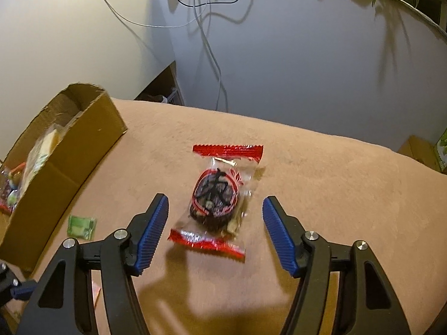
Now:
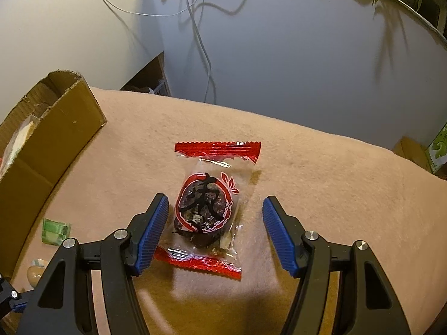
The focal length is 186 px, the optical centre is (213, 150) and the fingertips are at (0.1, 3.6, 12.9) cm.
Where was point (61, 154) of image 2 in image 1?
[87, 157]
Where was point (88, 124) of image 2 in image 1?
[111, 131]
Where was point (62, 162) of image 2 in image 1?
[87, 165]
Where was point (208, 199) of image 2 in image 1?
[218, 188]
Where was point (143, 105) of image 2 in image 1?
[160, 114]
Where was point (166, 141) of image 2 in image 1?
[182, 145]
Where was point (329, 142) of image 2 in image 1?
[327, 142]
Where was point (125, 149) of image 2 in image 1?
[145, 152]
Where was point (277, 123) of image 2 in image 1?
[279, 127]
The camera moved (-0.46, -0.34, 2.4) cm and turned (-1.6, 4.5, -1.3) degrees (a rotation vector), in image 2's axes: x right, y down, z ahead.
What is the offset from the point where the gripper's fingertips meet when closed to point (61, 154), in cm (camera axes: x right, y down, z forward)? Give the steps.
In image 1: (87, 157)
Lens distortion: too large to triangulate
Depth ≈ 13.9 cm
Right of the camera ≈ -15.2 cm
Down from the camera ≈ 0.4 cm
From the fingertips = (right, down, depth) - fingertips = (-15.2, 0.4, 13.9) - (0.1, 3.6, 12.9) = (-15.3, -3.2, 1.0) cm
Would closing now pinch that exact spot? no
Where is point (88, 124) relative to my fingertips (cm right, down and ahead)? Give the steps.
In image 1: (111, 131)
Lens distortion: too large to triangulate
Depth ≈ 16.4 cm
Right of the camera ≈ -13.3 cm
Down from the camera ≈ -2.7 cm
From the fingertips = (right, down, depth) - fingertips = (-13.3, -2.7, 16.4) - (0.1, 3.6, 12.9) = (-13.4, -6.3, 3.5) cm
Would closing now pinch that exact spot? no
